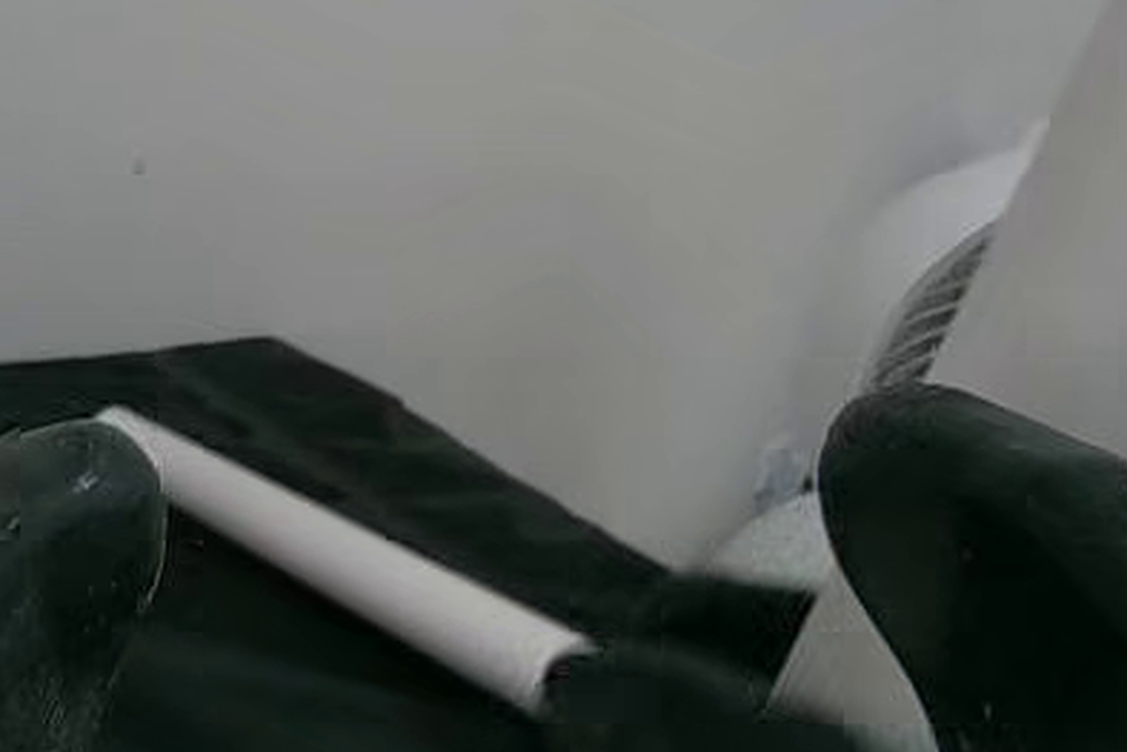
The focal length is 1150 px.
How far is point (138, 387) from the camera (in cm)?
61.5
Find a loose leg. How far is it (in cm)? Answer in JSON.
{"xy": [327, 556], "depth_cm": 44.8}
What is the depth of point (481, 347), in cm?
84.4
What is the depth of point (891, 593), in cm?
8.9
